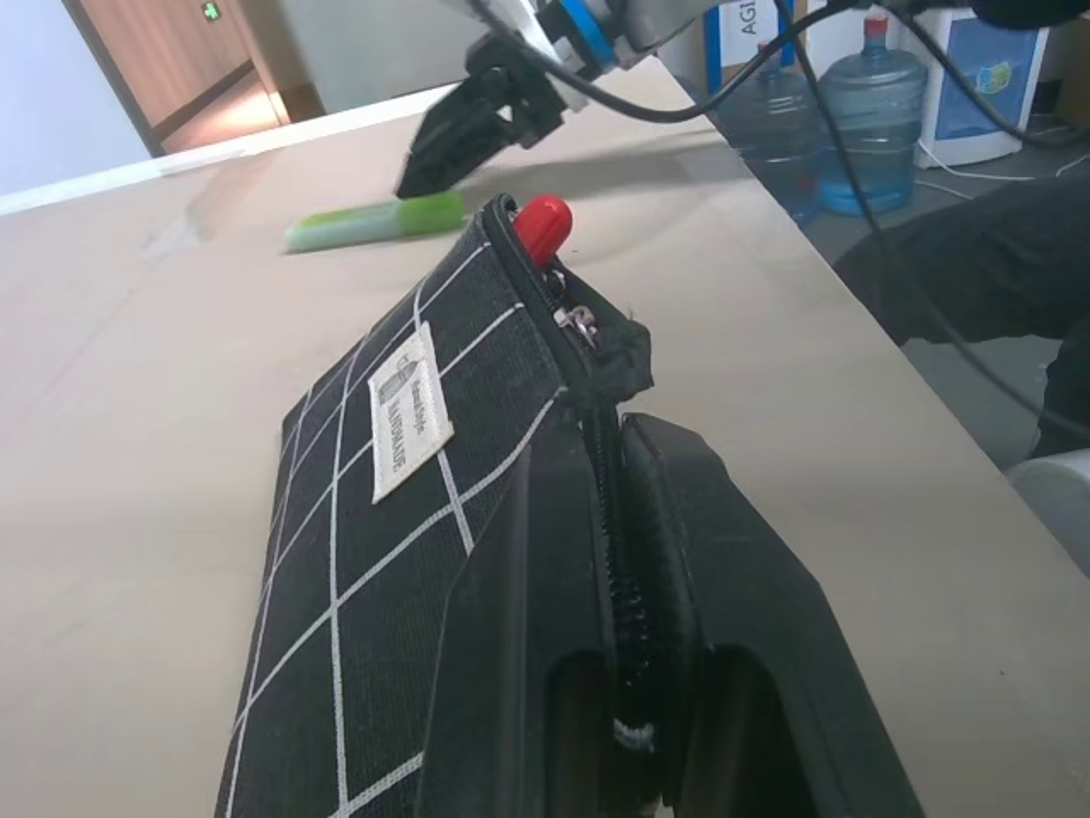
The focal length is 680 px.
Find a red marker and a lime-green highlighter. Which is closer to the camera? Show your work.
Red marker: pixel (542, 225), depth ≈ 19.9 cm
Lime-green highlighter: pixel (430, 213), depth ≈ 39.1 cm
Comparison: 19.9 < 39.1
Answer: red marker
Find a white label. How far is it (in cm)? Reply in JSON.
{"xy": [411, 425], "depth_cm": 16.4}
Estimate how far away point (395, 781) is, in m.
0.109
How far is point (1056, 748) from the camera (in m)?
0.131
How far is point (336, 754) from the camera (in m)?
0.121
